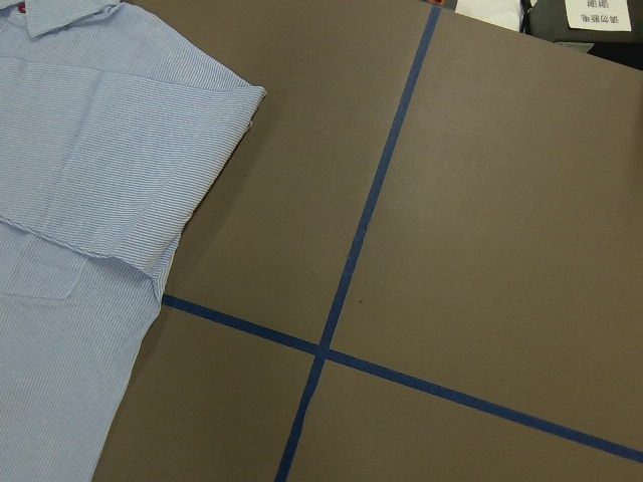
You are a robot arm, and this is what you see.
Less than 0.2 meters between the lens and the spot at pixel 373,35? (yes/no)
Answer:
No
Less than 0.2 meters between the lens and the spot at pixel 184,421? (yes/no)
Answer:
No
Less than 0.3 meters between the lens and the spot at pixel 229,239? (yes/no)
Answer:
No
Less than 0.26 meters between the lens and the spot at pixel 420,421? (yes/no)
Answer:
No
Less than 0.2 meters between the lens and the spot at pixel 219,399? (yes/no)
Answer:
No
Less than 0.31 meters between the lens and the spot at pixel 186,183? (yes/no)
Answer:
No
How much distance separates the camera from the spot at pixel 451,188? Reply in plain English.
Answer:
The depth of the spot at pixel 451,188 is 0.478 meters.
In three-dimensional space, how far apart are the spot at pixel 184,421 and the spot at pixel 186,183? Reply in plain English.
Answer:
A string stretched from the spot at pixel 184,421 to the spot at pixel 186,183 would measure 0.220 meters.
